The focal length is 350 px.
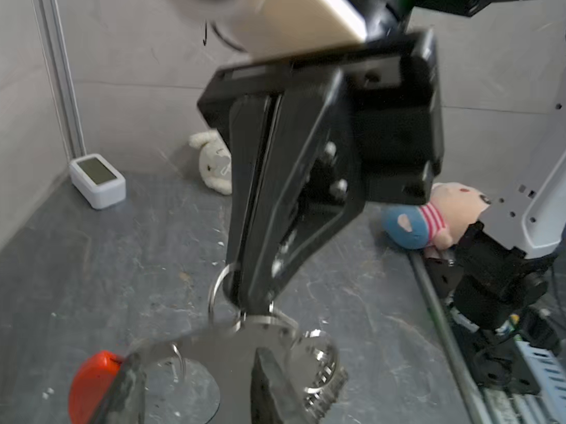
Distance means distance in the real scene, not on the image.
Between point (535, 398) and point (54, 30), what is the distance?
0.93 metres

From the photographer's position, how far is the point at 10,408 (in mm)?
365

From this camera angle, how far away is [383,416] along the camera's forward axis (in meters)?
0.46

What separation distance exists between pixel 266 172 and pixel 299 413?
0.08m

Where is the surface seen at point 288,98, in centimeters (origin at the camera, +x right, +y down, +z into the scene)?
(0.1, -4.2, 13.8)

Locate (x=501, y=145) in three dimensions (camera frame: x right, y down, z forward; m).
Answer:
(0.411, -0.129, 0.801)

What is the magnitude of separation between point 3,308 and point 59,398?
173 millimetres

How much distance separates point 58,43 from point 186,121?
1.014 feet

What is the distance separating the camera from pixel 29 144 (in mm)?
593

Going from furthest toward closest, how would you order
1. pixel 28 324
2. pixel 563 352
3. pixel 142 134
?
pixel 142 134 > pixel 563 352 > pixel 28 324

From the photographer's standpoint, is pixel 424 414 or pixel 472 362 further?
pixel 472 362

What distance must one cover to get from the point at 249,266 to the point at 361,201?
0.07 m

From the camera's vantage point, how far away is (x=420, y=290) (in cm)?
62.3

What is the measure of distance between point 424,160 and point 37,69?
736 mm

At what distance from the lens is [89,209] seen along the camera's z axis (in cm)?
63.0

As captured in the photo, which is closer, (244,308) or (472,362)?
(244,308)

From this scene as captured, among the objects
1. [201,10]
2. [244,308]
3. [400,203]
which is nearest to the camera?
[201,10]

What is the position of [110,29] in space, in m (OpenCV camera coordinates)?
(-0.345, -0.347, 0.615)

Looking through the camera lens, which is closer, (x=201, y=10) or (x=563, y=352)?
(x=201, y=10)

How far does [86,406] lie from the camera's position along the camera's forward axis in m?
0.14

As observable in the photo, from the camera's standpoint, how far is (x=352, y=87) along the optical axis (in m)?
0.15

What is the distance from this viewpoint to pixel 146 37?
63.1 centimetres

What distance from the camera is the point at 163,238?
606mm
